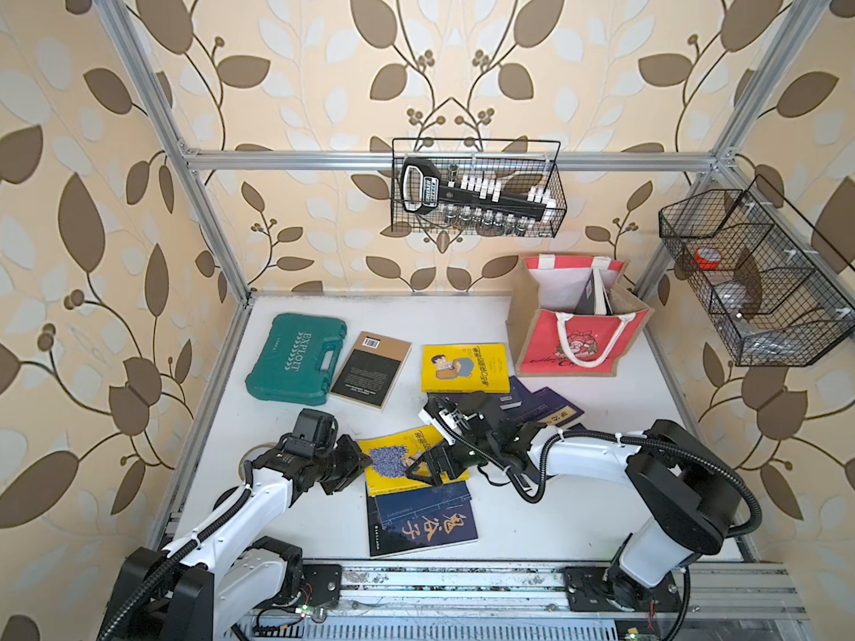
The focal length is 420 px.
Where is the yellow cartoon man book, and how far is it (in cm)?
(446, 368), 102.4 cm
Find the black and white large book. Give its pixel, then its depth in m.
(596, 300), 0.923 m
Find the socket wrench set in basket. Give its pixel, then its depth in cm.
(469, 204), 87.2 cm
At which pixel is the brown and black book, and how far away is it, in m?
(368, 378), 1.023 m
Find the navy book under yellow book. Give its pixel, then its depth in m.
(518, 401), 0.952 m
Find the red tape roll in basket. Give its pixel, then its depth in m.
(707, 259), 0.813 m
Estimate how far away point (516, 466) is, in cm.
65.5
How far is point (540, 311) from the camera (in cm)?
86.8
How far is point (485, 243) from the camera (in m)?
1.12
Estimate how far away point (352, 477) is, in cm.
77.2
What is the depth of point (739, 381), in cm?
88.3
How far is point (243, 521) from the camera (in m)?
0.50
